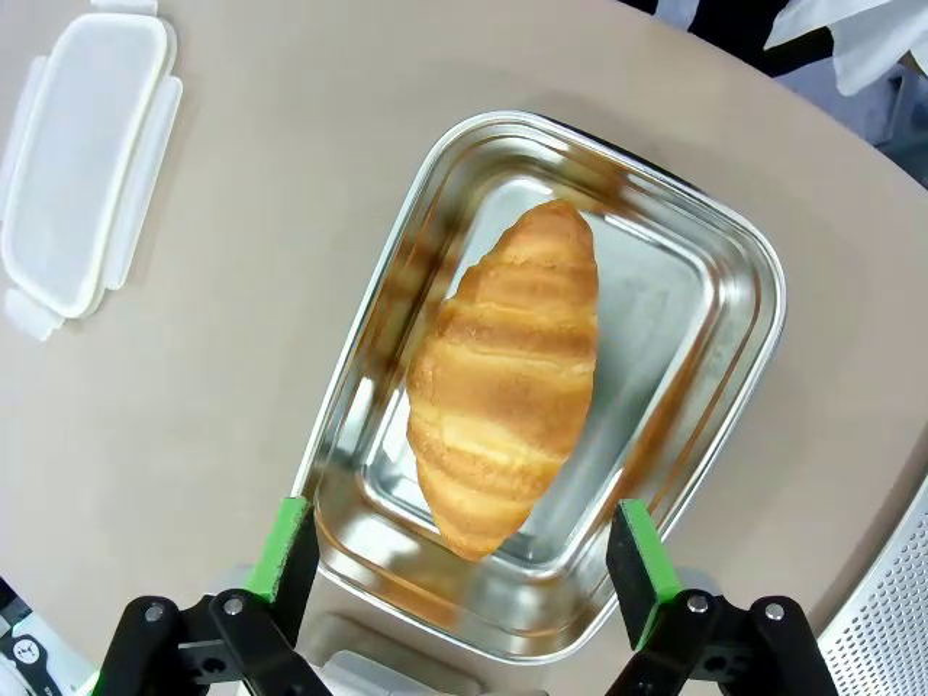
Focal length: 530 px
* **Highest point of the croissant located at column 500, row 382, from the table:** 4.8 cm.
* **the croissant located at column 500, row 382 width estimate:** 6.4 cm.
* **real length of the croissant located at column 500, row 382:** 12.7 cm.
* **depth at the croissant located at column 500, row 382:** 17.5 cm.
